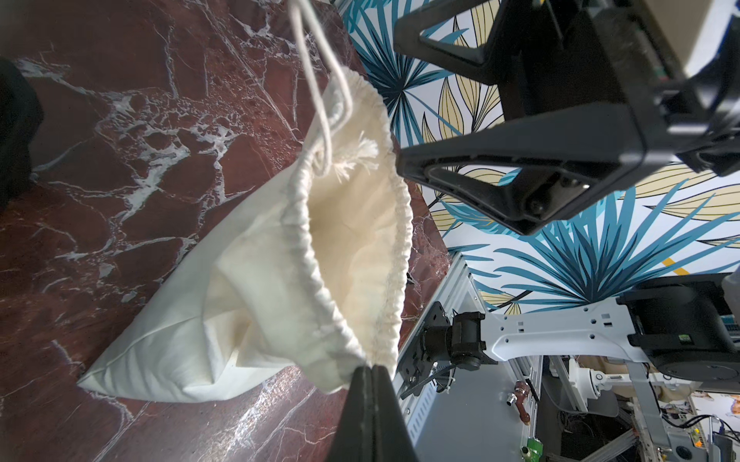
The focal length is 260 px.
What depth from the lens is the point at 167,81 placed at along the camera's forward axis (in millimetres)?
336

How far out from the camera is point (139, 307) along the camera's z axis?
0.263m

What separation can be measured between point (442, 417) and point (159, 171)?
0.634 m

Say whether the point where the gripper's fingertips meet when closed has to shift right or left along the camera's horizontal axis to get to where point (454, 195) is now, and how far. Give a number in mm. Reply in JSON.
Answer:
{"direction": "right", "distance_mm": 44}

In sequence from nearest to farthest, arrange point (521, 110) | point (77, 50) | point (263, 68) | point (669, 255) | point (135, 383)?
point (521, 110), point (135, 383), point (77, 50), point (263, 68), point (669, 255)

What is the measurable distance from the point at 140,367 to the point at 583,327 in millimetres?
492

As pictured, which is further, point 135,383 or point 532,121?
point 135,383

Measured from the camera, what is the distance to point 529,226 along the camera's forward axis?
13.7 centimetres

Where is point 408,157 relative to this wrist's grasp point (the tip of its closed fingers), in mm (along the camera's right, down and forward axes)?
(17, -81, 21)

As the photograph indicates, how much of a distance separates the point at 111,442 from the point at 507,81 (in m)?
0.418

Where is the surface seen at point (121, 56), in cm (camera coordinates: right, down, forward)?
(-29.4, -19.3, 30.7)

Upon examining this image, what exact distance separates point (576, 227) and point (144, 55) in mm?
837

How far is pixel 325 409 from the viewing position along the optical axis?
37.5 cm

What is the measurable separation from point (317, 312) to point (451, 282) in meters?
0.680

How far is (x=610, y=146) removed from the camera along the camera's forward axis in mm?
88

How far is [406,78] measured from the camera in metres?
0.683

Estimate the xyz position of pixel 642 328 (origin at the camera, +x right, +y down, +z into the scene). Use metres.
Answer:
(0.329, 0.112, 0.312)

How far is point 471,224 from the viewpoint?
744mm

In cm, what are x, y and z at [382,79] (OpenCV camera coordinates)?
(3.7, -39.2, 72.0)

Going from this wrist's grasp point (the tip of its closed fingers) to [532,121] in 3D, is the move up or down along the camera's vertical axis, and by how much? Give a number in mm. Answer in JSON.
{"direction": "up", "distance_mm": 89}

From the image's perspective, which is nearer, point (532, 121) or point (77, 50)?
point (532, 121)

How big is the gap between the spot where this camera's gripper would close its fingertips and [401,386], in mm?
450

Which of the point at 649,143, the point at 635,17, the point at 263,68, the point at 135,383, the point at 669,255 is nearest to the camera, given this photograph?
the point at 649,143

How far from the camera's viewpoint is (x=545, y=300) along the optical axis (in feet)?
2.351

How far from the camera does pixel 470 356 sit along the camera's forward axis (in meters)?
0.456

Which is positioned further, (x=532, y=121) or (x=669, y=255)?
(x=669, y=255)

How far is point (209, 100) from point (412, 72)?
0.499 meters
